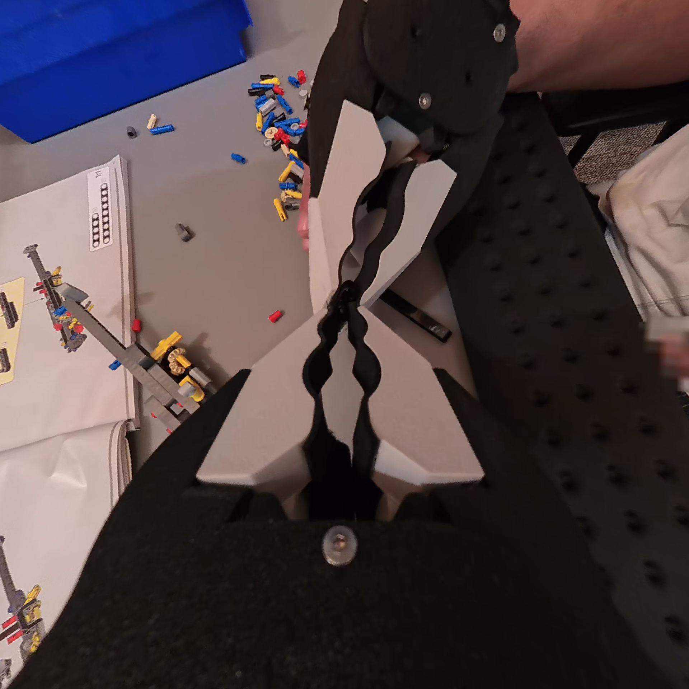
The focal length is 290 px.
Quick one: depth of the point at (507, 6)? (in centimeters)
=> approx. 12.3 centimeters
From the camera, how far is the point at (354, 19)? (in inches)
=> approx. 4.5 inches
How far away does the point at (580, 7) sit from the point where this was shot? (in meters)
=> approx. 0.176 meters
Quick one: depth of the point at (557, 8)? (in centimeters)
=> approx. 17.5 centimeters
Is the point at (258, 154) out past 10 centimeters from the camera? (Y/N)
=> Y
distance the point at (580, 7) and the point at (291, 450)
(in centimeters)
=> approx. 29.8 centimeters
